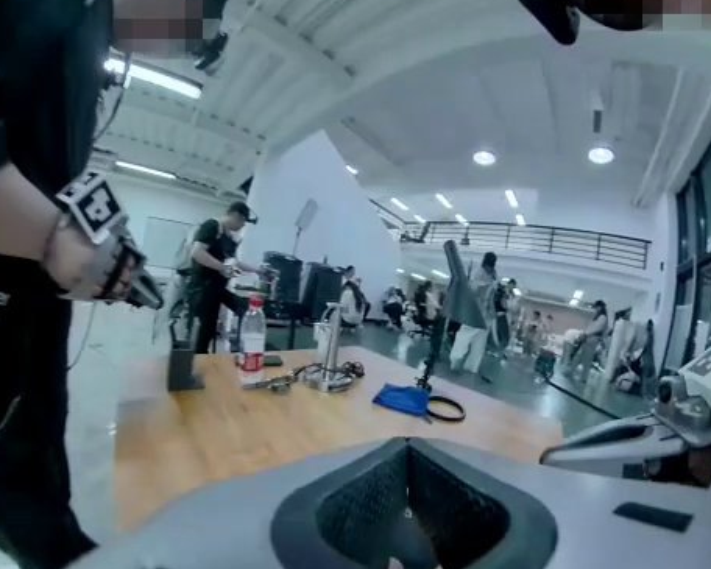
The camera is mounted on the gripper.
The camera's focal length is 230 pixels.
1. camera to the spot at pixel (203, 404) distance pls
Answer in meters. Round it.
0.45 meters from the camera.
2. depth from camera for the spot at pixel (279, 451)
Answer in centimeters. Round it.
Around 35 centimeters.
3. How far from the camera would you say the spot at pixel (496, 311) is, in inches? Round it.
100 inches, roughly.
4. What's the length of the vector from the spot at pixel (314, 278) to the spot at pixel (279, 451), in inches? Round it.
Somewhere around 143 inches.
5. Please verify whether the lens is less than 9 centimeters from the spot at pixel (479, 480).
yes
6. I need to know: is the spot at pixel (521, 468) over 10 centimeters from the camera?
no
